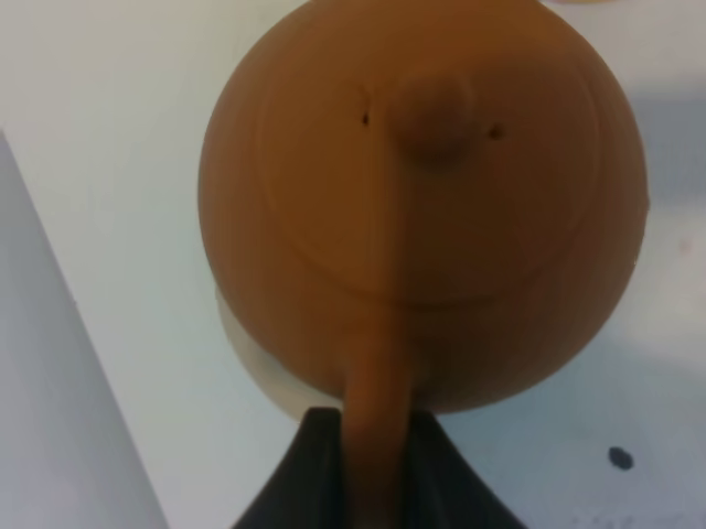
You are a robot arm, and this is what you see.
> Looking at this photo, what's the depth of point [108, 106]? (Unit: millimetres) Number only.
322
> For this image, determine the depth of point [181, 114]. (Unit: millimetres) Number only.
294
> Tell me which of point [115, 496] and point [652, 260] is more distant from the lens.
point [115, 496]
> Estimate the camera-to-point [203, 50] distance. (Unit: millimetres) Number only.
276
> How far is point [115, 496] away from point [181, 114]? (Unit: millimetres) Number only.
253
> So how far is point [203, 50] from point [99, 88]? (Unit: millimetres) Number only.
76
